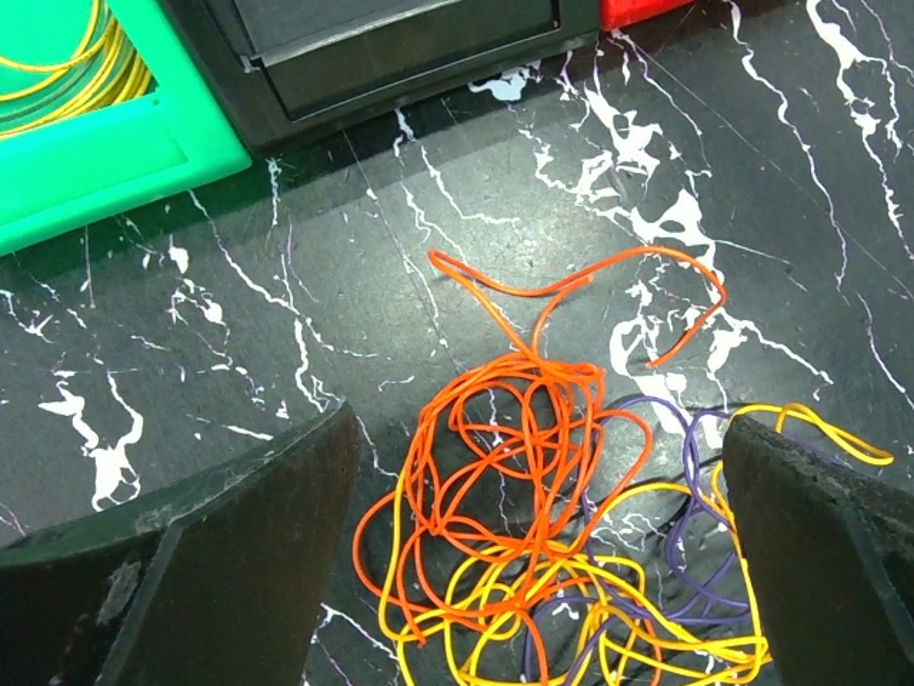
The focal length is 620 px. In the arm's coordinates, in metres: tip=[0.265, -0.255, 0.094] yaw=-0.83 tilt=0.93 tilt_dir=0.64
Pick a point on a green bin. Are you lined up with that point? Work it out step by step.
Green bin: at (82, 172)
Where the gripper would land, going straight down: (510, 407)
Offset right in the picture ≈ -0.126 m
Offset up in the picture ≈ 0.069 m
Picture right, in the arm's axes = (cos(yaw), sin(yaw)) = (cos(-0.83), sin(-0.83)) = (0.675, -0.738)
Picture up, in the arm's axes = (-sin(yaw), cos(yaw)) = (0.738, 0.675)
Move = offset right * picture right + offset up * picture up = -0.126 * (0.675, -0.738) + 0.069 * (0.738, 0.675) = (-0.034, 0.140) m
Goal = tip + move = (0.265, -0.255) + (-0.034, 0.140) = (0.231, -0.115) m
Length of the move = sqrt((-0.034)^2 + 0.140^2) = 0.144 m
Lined up (within 0.02 m)? 0.144 >= 0.02, so no
